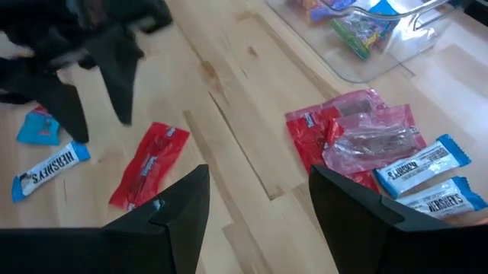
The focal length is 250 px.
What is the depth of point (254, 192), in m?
0.264
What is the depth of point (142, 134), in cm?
31.7
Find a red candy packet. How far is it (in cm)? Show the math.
Position in the image: (162, 144)
Edges: (126, 209), (171, 126)
Span in pixels = √((171 − 126)² + (209 − 126)²) = 94 px
Actual span ≈ 10.9 cm
Distance = focal length × actual span / span in pixels = 250 × 10.9 / 94 = 29.0 cm
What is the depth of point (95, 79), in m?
0.375
